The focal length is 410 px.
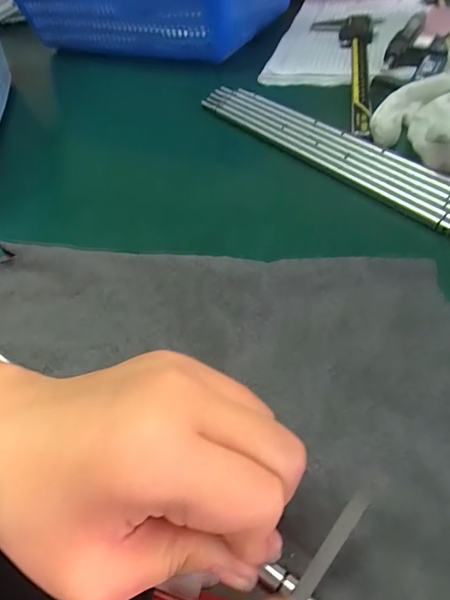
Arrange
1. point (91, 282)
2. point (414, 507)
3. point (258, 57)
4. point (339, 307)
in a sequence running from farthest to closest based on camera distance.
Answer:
point (258, 57)
point (91, 282)
point (339, 307)
point (414, 507)

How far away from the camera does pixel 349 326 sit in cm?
20.0

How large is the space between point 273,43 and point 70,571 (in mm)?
523

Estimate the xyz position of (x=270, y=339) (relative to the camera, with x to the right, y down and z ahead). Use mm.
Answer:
(22, 19, 199)

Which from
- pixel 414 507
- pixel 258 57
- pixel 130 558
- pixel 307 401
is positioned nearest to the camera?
pixel 130 558

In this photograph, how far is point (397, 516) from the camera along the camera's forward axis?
143 millimetres

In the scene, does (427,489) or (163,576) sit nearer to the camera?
(163,576)

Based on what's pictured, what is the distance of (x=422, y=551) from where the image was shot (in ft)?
0.443

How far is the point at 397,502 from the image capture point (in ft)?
0.482

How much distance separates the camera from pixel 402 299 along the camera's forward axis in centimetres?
20.8

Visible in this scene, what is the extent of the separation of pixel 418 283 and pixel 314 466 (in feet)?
0.375

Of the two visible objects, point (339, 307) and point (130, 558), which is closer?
point (130, 558)

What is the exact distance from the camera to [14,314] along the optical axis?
234 millimetres

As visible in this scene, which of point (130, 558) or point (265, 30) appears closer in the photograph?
point (130, 558)

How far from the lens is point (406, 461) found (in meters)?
0.156

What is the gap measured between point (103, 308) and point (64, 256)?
0.051 m

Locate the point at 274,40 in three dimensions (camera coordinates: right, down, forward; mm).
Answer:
(57, -300, 472)

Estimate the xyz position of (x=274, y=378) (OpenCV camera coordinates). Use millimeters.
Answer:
(23, 36, 187)

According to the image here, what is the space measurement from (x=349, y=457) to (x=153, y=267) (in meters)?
0.141

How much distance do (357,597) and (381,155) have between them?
264 mm

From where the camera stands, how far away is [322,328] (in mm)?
200

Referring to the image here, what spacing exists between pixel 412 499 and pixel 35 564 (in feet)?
0.417

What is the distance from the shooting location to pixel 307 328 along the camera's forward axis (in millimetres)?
200
